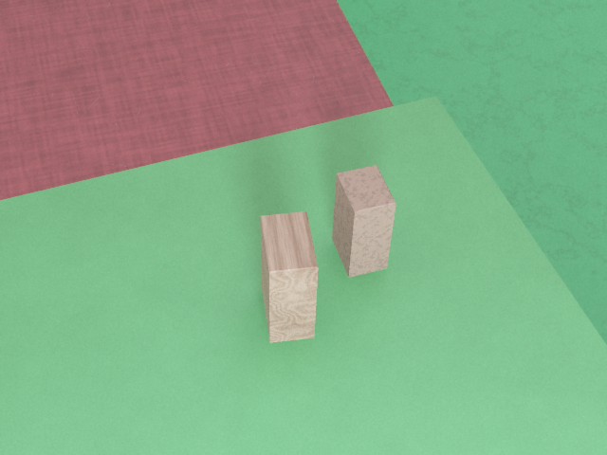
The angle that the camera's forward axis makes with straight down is 41 deg.
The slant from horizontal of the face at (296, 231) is 0 deg.
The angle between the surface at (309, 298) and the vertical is 0 deg.
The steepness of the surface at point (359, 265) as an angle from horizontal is 90 deg.
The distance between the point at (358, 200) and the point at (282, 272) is 4in.
